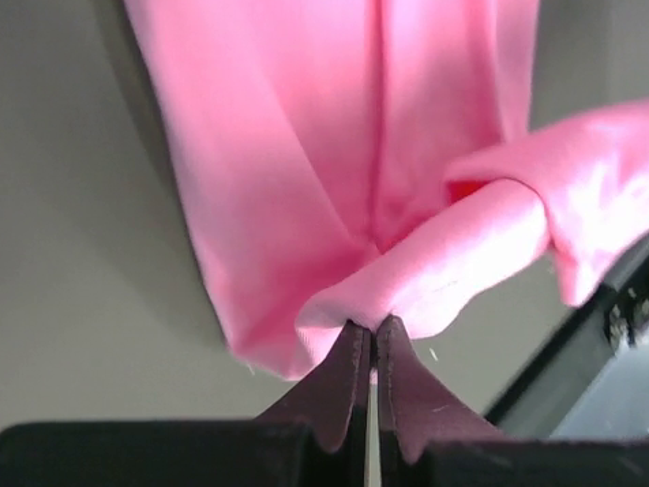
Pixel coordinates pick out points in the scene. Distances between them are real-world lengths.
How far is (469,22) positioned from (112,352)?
20.5cm

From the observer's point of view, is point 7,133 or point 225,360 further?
point 225,360

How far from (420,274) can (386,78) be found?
108 millimetres

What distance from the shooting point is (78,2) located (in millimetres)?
157

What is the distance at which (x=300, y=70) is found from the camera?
20.2cm

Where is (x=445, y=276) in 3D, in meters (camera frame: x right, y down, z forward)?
(0.036, 0.010, 0.155)

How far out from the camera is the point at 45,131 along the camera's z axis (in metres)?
0.164

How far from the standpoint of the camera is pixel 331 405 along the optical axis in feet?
0.276

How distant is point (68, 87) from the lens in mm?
164

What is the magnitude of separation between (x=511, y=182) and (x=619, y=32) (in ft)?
0.776

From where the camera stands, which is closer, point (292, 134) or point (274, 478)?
point (274, 478)

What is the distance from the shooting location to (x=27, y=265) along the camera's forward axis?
0.174 m

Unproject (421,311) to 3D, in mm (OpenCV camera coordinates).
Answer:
(29, 20, 156)

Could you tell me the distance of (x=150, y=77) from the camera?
175 millimetres

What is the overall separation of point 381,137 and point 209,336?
0.113 m

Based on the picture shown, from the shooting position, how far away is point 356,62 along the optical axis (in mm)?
216

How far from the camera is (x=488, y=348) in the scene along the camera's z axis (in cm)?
39.0

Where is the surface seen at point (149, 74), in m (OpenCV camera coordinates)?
(-0.055, -0.053, 0.175)

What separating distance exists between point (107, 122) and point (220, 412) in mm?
138

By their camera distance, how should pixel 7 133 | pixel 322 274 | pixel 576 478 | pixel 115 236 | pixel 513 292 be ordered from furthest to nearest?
1. pixel 513 292
2. pixel 322 274
3. pixel 115 236
4. pixel 7 133
5. pixel 576 478

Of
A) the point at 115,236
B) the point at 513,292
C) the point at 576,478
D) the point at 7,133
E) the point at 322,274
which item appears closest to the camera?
the point at 576,478

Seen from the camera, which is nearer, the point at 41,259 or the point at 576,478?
the point at 576,478

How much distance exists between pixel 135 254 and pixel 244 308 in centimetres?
5.0
